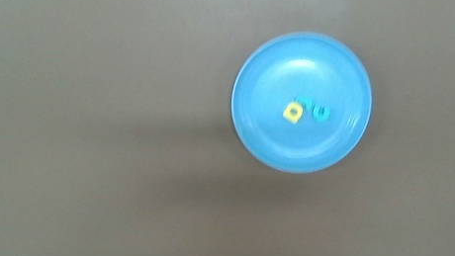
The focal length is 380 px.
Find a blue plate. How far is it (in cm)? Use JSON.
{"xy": [302, 92], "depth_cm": 55.8}
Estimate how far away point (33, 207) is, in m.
0.61
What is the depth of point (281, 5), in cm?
53.8
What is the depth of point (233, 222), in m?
0.61
